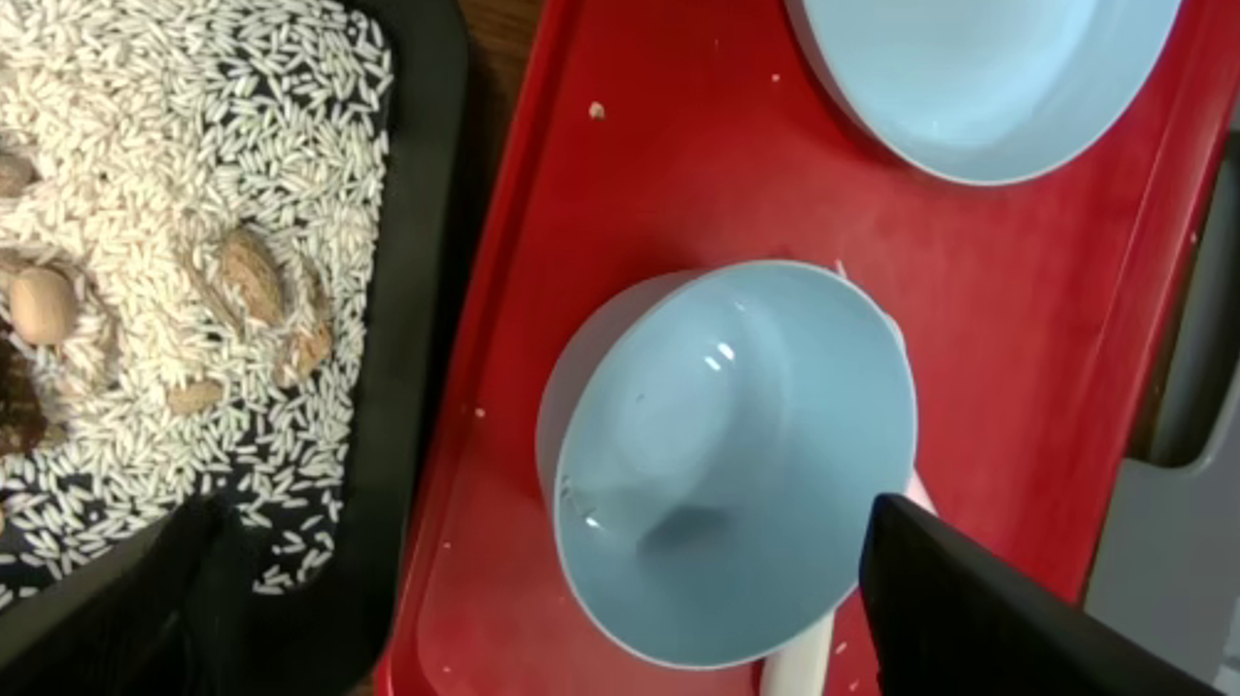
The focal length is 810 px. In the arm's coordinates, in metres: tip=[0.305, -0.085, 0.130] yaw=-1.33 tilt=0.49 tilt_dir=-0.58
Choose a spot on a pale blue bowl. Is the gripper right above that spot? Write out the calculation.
Pale blue bowl: pixel (723, 447)
Going straight down, the gripper lands at: (374, 315)
Error right in the picture ≈ 0.115 m
Error up in the picture ≈ -0.054 m
Picture right, in the arm's axes = (cos(yaw), sin(yaw)) = (cos(-1.33), sin(-1.33)) = (0.238, -0.971)
Picture up, in the arm's axes = (-sin(yaw), cos(yaw)) = (0.971, 0.238)
Move = error right · picture right + error up · picture up = 0.115 · (0.238, -0.971) + (-0.054) · (0.971, 0.238) = (-0.025, -0.125) m
Target = tip + move = (0.305, -0.085) + (-0.025, -0.125) = (0.280, -0.210) m
Length of the move = √((-0.025)² + (-0.125)²) = 0.127 m
Lined up (within 0.02 m)? 0.127 ≥ 0.02, so no
